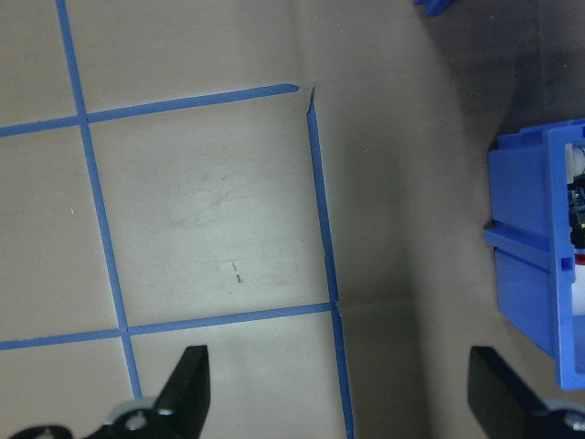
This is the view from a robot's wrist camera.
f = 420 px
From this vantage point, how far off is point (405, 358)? 0.467 m
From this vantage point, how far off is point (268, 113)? 0.437 m
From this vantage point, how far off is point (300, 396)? 0.478 m
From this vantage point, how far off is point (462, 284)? 0.454 m
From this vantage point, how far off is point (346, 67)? 0.428 m
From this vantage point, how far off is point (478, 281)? 0.453 m
